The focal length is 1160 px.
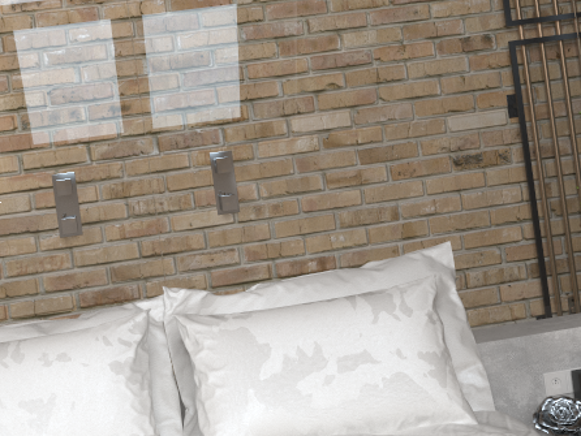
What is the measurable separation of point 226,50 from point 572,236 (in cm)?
125

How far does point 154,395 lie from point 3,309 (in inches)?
23.8

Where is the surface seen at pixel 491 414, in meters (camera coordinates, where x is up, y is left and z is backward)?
(-0.53, -0.54, -3.18)

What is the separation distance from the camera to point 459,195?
3658mm

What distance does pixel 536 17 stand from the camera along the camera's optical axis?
3671mm

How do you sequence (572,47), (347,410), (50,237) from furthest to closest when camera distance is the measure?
(572,47)
(50,237)
(347,410)

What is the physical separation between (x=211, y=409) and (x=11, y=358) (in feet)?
1.72

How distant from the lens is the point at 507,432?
9.77 feet

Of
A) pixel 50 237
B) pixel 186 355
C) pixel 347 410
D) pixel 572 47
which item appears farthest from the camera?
pixel 572 47

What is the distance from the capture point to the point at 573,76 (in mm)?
3700

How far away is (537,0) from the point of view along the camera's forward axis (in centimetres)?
367

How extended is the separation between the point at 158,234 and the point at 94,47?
0.60 m

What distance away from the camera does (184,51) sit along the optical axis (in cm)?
349

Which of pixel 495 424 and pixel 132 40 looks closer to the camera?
pixel 495 424

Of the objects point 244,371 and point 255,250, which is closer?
point 244,371

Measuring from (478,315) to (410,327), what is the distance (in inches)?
26.5

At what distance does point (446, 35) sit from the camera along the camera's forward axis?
143 inches

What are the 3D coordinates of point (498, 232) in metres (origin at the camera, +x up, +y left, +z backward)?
(-0.04, -0.65, -3.69)

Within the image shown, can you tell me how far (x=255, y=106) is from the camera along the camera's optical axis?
3.54 metres

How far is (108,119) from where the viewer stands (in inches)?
136

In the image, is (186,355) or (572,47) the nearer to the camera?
(186,355)

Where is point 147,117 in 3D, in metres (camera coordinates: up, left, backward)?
(0.30, 0.43, -3.48)

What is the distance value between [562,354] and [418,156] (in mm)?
733
